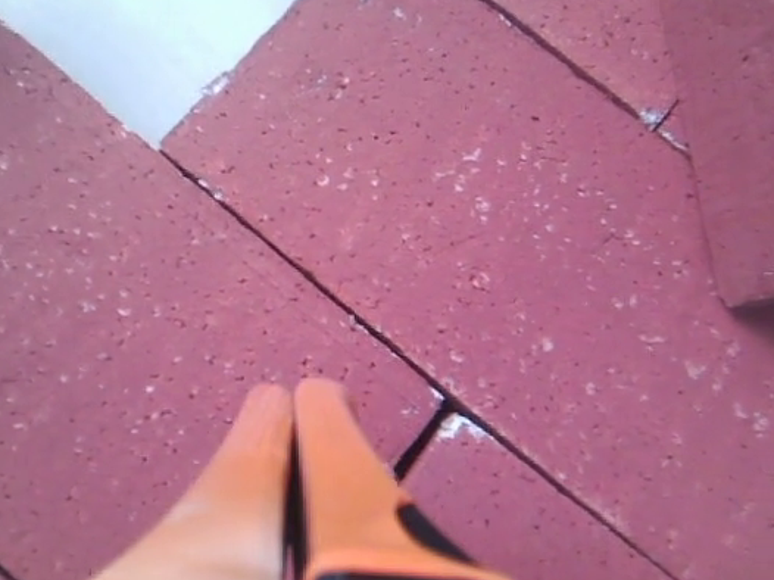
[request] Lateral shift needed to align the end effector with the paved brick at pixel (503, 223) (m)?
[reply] Right by 0.069 metres.
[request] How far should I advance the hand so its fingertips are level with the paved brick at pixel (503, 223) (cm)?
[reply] ~12.5 centimetres.
